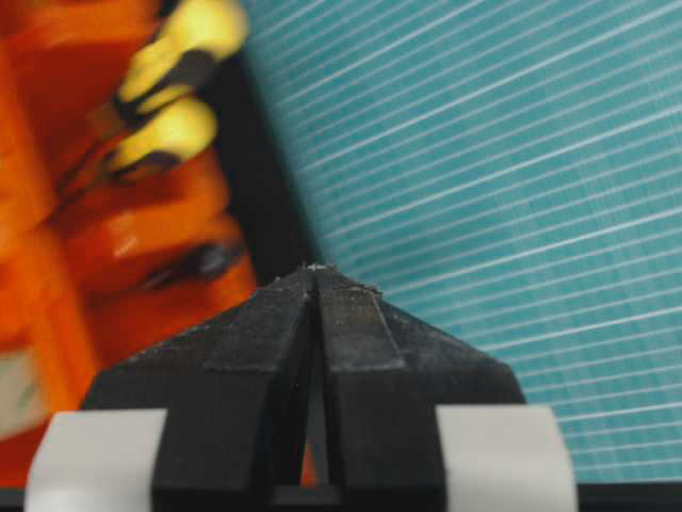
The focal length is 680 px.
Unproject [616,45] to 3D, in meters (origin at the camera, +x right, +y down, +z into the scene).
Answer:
(0.157, -0.112, 0.367)

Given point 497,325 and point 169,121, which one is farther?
point 497,325

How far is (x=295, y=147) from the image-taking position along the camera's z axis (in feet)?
1.618

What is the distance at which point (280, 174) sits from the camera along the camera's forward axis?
0.504m

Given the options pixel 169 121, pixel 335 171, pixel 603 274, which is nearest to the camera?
pixel 169 121

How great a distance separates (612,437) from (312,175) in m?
0.258

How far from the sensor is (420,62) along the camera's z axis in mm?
431

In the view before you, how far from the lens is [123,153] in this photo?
0.339 m

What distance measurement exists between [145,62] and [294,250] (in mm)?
214

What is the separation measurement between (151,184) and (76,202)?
0.066m

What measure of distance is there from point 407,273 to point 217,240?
6.55 inches

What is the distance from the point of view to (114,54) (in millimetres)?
351

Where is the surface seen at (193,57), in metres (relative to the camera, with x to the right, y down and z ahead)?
(-0.060, -0.087, 0.301)

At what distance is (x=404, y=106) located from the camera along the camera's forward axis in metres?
0.442

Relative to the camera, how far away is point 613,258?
0.380 m

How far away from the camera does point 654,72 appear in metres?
0.358

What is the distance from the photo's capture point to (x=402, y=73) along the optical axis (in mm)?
439

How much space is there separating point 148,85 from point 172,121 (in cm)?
2.3

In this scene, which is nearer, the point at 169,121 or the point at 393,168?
the point at 169,121

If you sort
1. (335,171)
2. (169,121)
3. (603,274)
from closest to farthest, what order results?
(169,121)
(603,274)
(335,171)

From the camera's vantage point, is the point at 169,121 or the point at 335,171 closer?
the point at 169,121

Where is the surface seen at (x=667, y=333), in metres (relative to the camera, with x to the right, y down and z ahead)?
(0.185, 0.044, 0.368)

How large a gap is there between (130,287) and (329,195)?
0.509 feet
